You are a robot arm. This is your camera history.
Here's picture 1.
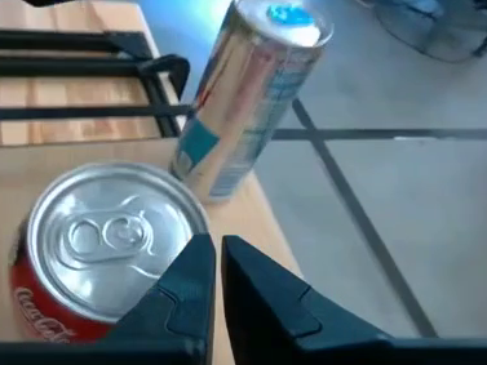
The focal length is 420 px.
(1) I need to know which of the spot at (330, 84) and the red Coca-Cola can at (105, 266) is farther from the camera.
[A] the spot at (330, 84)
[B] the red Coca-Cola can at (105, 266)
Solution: A
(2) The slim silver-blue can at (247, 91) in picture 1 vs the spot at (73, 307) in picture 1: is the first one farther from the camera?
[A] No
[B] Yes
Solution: B
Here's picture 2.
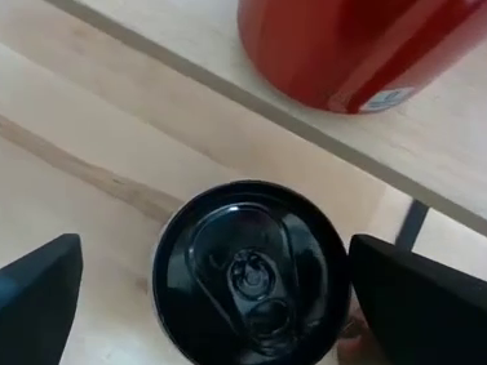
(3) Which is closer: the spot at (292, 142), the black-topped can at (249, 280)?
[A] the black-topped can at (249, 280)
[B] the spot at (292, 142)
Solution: A
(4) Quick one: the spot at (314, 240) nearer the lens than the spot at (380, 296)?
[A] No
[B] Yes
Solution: A
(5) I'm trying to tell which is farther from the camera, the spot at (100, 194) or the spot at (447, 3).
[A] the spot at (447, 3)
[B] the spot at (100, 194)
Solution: B
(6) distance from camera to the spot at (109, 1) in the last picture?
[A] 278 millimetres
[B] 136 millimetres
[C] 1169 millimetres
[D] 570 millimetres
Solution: B
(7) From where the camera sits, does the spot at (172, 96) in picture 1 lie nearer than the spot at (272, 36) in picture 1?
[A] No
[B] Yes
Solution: A
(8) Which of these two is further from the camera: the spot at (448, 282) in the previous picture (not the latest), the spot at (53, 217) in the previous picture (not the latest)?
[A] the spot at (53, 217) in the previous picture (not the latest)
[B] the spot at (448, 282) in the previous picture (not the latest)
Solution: B
